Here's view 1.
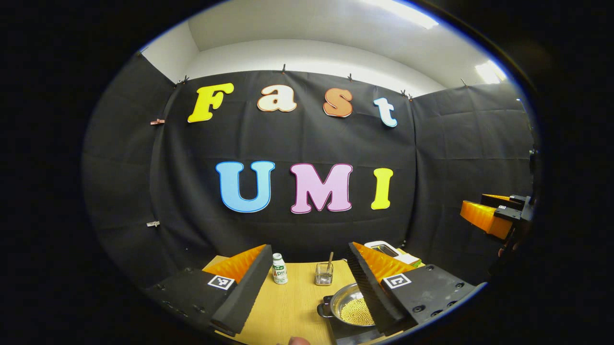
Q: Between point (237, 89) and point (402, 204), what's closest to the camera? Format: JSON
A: {"value": "point (237, 89)"}
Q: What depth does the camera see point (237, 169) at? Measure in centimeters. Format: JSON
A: {"value_cm": 77.4}
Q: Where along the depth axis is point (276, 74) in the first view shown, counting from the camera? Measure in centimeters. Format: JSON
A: {"value_cm": 80.3}
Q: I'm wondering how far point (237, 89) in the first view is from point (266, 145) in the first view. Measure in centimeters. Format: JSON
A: {"value_cm": 49.4}
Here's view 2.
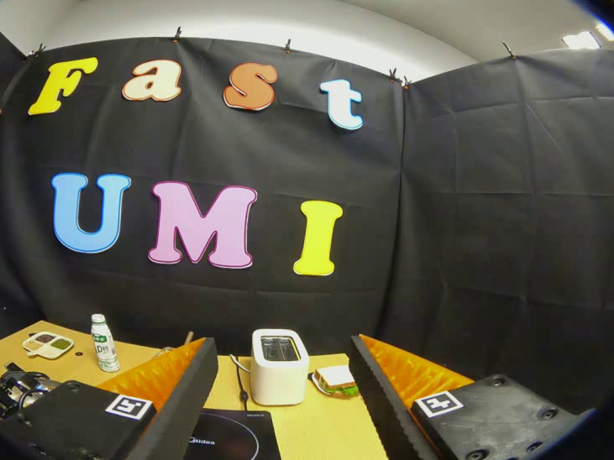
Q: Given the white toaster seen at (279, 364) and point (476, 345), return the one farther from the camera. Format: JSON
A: {"value": "point (476, 345)"}
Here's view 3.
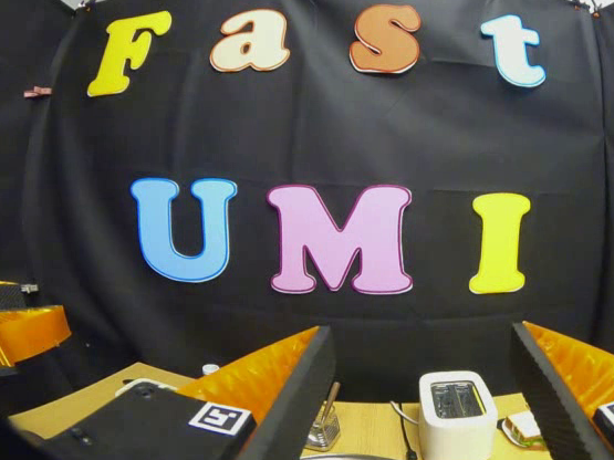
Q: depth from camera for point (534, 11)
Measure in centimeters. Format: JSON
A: {"value_cm": 80.3}
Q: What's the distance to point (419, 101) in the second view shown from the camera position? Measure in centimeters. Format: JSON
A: {"value_cm": 115.0}
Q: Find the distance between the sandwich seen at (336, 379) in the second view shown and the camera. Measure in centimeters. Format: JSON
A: {"value_cm": 60.2}
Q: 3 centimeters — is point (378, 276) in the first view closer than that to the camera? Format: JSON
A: {"value": false}
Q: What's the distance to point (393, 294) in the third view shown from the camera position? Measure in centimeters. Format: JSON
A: {"value_cm": 91.6}
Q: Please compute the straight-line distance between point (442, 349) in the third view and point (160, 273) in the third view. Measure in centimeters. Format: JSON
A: {"value_cm": 83.1}
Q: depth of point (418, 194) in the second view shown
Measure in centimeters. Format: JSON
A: {"value_cm": 109.7}
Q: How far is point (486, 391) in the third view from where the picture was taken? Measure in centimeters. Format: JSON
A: {"value_cm": 56.7}
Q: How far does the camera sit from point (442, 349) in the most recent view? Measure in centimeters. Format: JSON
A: {"value_cm": 90.2}
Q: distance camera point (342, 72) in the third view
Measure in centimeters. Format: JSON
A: {"value_cm": 90.9}
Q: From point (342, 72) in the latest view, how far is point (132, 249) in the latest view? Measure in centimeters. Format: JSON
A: {"value_cm": 85.4}
